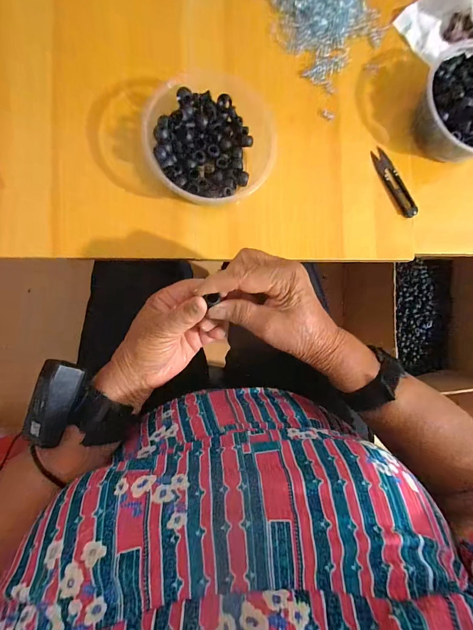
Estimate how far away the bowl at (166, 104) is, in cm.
34.5
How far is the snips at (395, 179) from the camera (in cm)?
39.7
